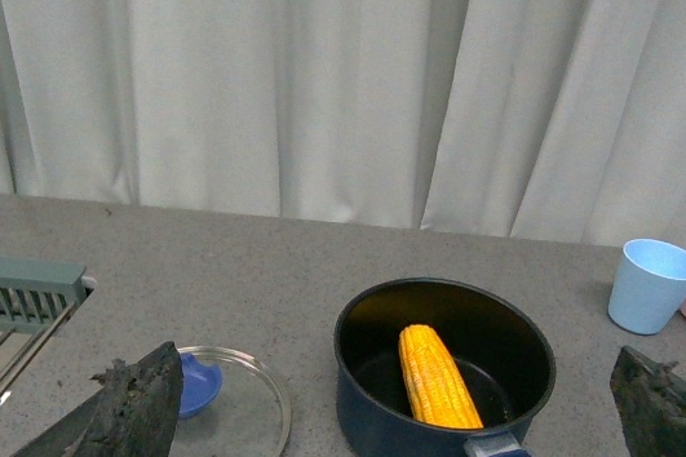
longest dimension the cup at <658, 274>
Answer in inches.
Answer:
4.1 inches
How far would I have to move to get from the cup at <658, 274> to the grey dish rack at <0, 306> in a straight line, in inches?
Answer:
29.2 inches
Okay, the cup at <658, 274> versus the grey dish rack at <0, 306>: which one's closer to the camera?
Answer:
The cup
